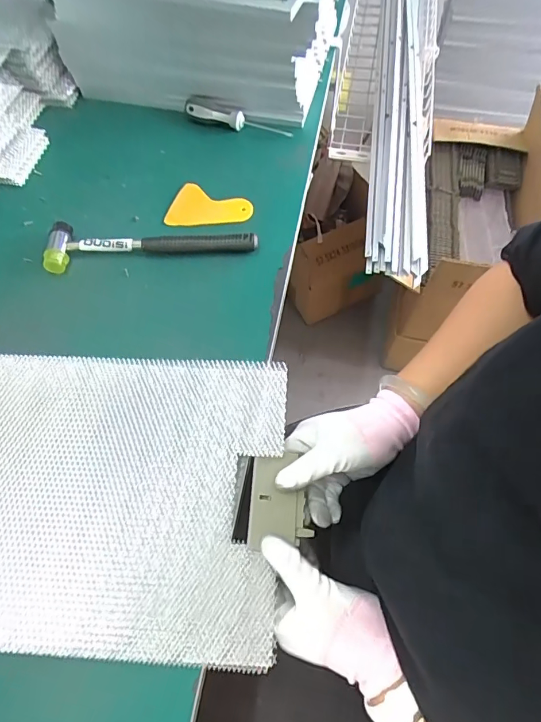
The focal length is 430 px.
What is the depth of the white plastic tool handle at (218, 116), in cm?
59.7
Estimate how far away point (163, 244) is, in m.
0.49
